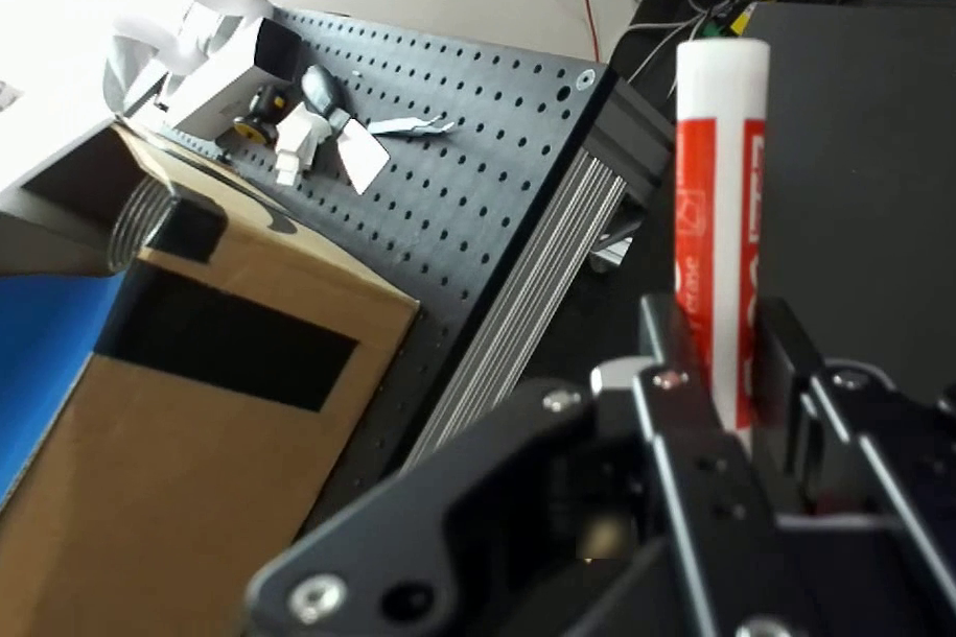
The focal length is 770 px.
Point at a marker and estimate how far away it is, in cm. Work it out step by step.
Location: (719, 179)
Endpoints: (675, 234), (759, 238)
Apparent size = √((759 - 675)² + (238 - 234)²) = 84 px
Physical size ≈ 1.6 cm
Depth = focal length × physical size / apparent size = 770 × 1.6 / 84 = 14.7 cm
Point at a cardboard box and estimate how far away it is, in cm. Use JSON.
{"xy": [180, 471], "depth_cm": 40.5}
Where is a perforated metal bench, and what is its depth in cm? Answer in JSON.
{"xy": [484, 179], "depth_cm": 47.6}
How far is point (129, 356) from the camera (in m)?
0.366
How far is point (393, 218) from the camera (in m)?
0.526
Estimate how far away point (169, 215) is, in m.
0.360
